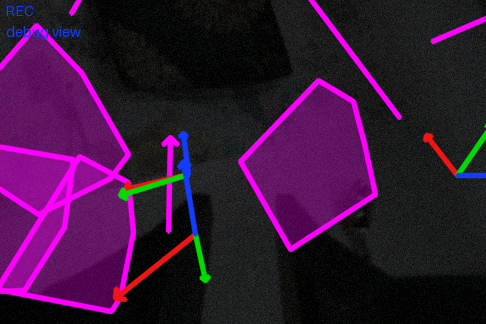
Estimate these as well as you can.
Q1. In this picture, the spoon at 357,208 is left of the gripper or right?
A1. right

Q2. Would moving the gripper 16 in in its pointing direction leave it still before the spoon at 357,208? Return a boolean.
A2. false

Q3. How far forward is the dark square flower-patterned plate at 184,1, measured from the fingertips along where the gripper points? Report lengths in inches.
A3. approximately 13.3 in

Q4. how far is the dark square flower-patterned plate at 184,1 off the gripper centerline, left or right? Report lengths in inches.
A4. left 2.8 in

